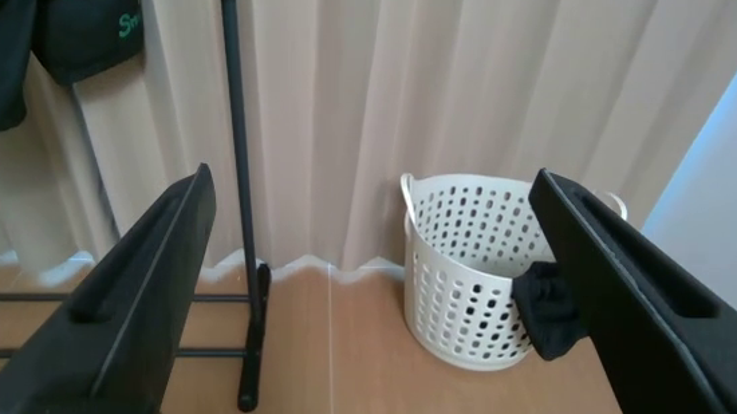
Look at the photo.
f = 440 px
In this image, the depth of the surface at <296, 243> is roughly 122 cm.
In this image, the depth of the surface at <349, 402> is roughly 94 cm.
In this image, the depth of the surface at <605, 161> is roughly 110 cm.
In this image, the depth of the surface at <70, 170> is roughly 95 cm.
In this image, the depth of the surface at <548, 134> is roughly 105 cm.
